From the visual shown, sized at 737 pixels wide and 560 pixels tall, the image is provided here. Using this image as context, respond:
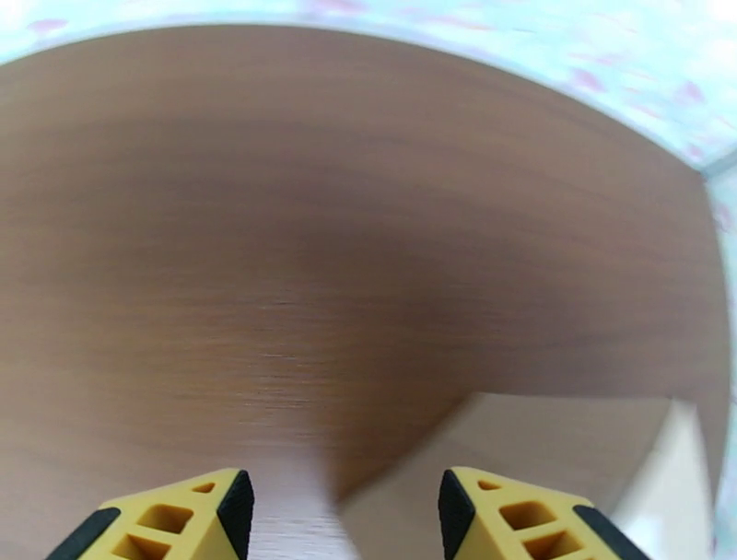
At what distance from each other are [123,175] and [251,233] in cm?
10.7

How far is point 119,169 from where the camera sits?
0.229m

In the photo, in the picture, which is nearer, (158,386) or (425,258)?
(158,386)

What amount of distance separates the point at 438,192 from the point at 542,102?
0.188 m

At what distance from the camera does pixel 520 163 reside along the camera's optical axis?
0.984ft

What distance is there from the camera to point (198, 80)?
0.254 meters

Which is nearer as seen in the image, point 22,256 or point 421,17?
point 22,256

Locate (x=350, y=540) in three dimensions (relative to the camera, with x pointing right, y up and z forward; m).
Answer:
(0.000, -0.164, 0.215)

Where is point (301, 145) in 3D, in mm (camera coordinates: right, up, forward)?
(-34, 101, 259)

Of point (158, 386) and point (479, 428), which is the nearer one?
point (158, 386)

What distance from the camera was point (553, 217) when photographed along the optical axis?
297 mm

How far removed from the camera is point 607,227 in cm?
31.3

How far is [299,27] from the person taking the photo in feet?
0.931

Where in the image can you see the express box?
[553, 441]

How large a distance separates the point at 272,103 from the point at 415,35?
0.629 ft

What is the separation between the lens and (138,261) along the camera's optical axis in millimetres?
222

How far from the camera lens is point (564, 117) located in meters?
0.332

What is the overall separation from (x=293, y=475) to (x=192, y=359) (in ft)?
0.308
